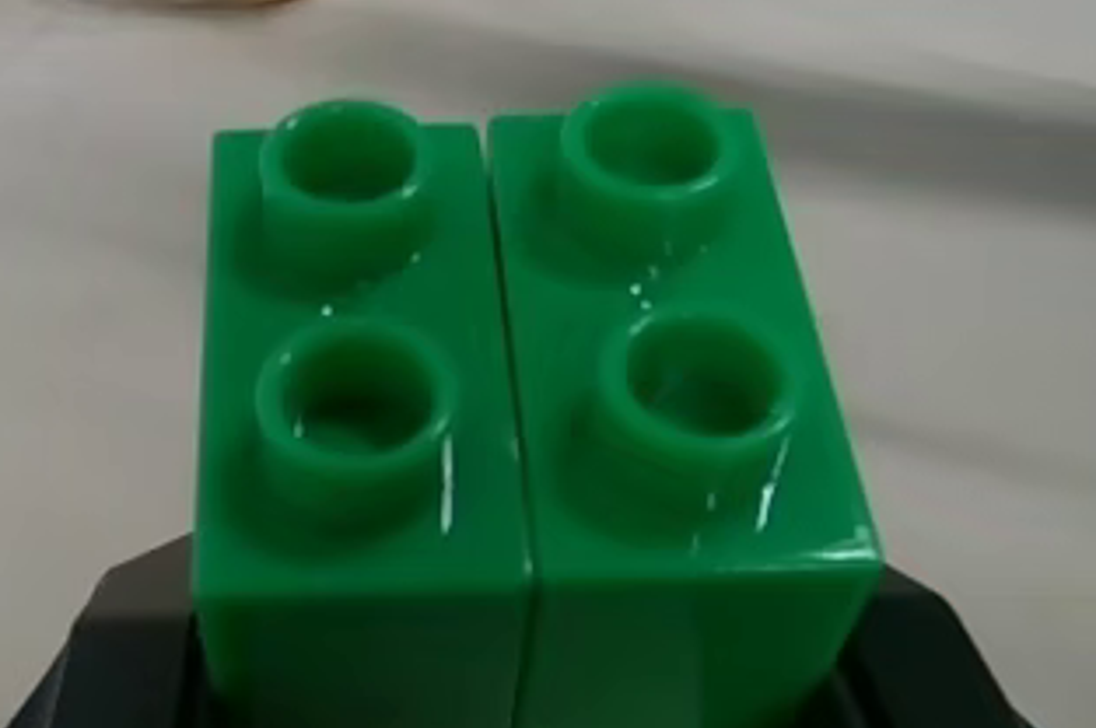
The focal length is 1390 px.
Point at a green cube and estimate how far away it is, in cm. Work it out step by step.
Pixel: (358, 544)
Edges: (201, 439), (516, 439)
Size in pixels = 516 - 201 = 315 px
Actual size ≈ 1.7 cm
Distance = focal length * actual size / size in pixels = 1390 * 1.7 / 315 = 7.5 cm
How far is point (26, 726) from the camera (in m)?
0.073
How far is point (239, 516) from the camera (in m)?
0.072
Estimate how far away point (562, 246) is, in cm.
8.0
